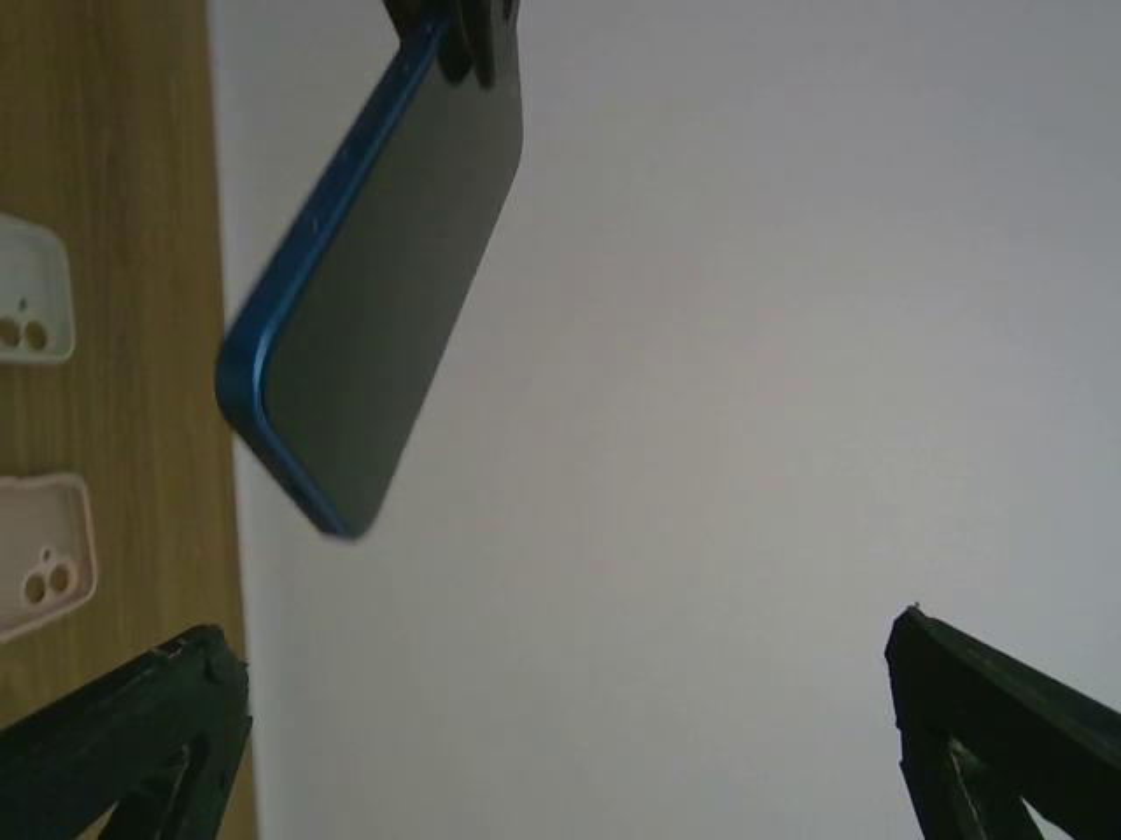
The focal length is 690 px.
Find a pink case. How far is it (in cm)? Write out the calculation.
Position in the image: (48, 560)
Edge pixels: (49, 475), (49, 622)
Size in pixels = 622 - 475 = 147 px
True size ≈ 8.1 cm
Depth = focal length × true size / size in pixels = 690 × 8.1 / 147 = 38.0 cm
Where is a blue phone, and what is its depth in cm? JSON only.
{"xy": [372, 293], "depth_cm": 12.3}
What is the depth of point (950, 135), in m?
0.572
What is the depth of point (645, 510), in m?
0.579
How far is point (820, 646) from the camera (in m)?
0.568
